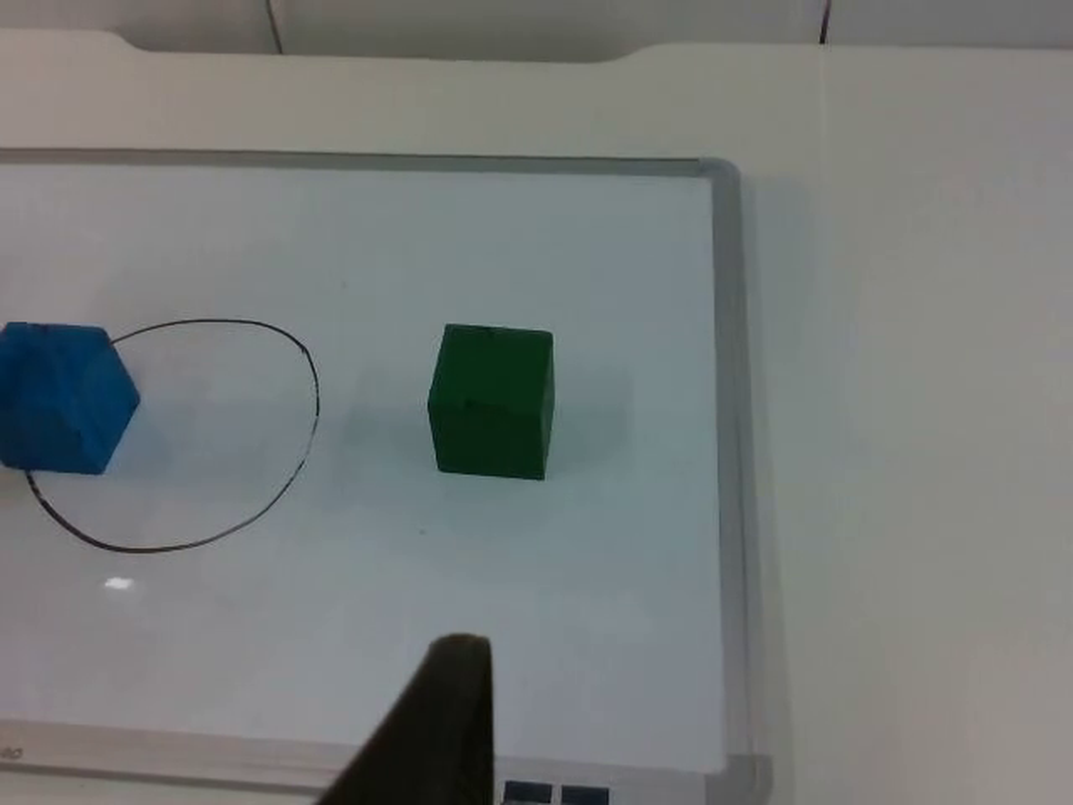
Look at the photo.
Does moving the green cube at pixel (493,381) leftward, as the camera sees it, eat into the gap between it and the drawn circle at pixel (218,440)?
Yes.
From the camera's viewpoint, should the green cube at pixel (493,381) be moved right or left to close the sideways gap to the drawn circle at pixel (218,440)?
Left.
To drag the blue cube at pixel (69,394) toward the middle of the image, which side of it do you hold, right or left?
Right.
